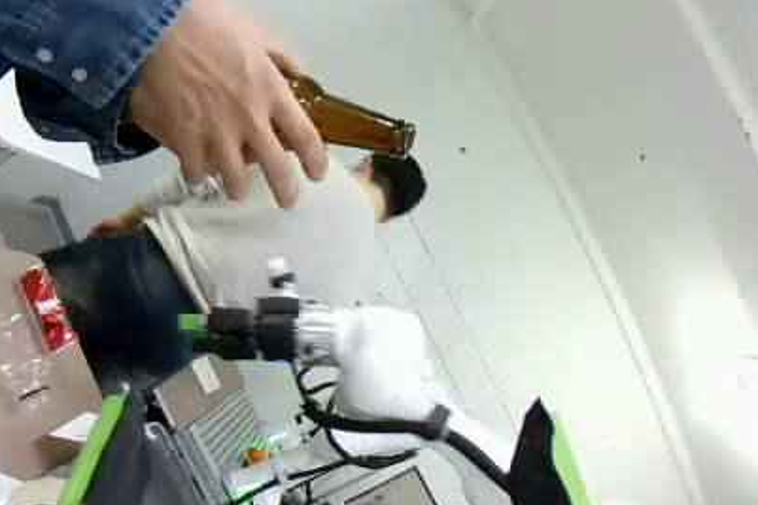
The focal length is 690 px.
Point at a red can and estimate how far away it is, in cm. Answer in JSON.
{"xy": [44, 311], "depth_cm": 98.9}
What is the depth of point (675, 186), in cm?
246.5
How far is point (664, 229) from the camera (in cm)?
270.8
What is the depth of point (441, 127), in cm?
374.0
